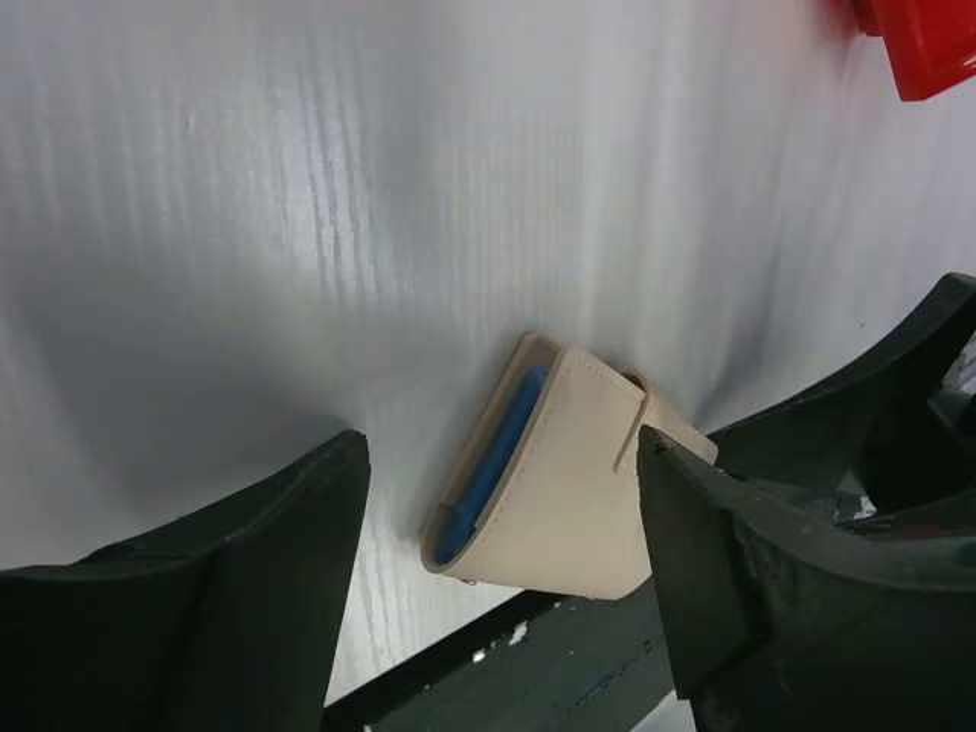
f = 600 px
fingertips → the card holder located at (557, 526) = 5.2 centimeters
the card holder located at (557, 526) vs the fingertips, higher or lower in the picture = lower
